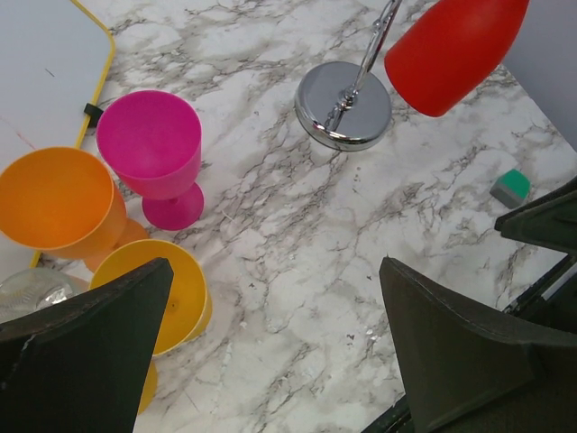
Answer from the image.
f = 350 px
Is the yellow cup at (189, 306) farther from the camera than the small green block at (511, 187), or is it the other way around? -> The small green block.
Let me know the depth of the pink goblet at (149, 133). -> About 33.5 centimetres.
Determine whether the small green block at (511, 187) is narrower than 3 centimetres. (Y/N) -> N.
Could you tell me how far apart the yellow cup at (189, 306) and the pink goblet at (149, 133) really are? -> About 19.4 centimetres.
